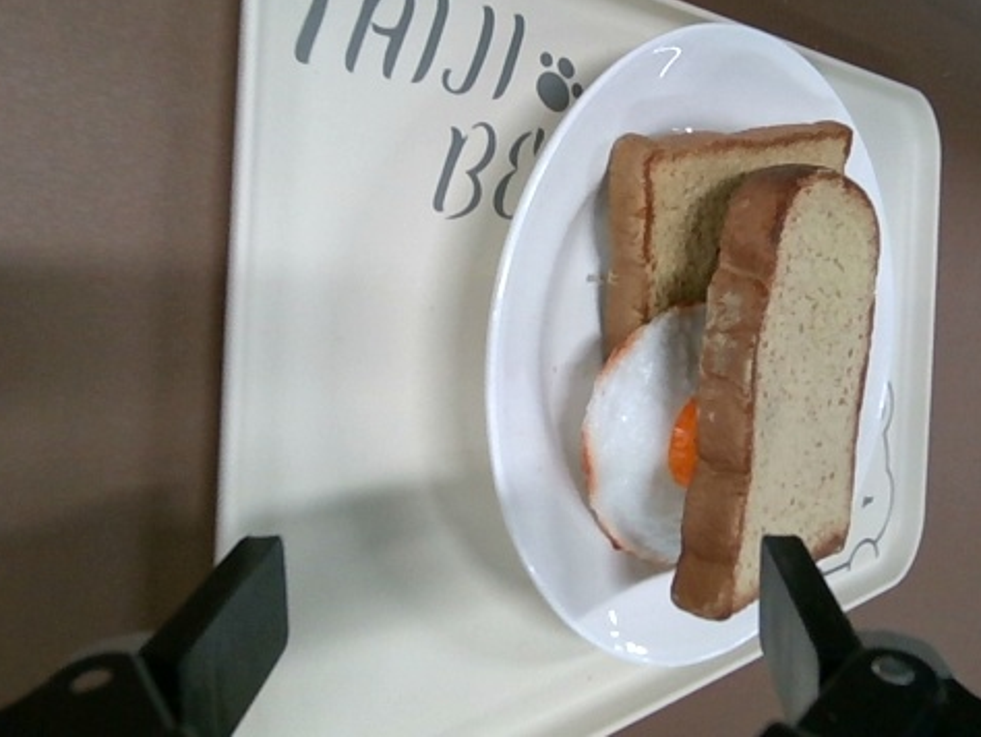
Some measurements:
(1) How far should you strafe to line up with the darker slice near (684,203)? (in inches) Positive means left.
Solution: -1.8
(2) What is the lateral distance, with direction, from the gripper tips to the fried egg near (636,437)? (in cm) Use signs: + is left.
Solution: -3.0
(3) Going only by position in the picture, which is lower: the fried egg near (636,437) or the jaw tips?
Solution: the jaw tips
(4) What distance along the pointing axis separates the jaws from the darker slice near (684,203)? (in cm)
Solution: 10.3
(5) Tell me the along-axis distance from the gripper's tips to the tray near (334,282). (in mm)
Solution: 59
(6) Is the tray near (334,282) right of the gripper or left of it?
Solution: left
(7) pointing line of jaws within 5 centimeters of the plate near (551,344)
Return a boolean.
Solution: true
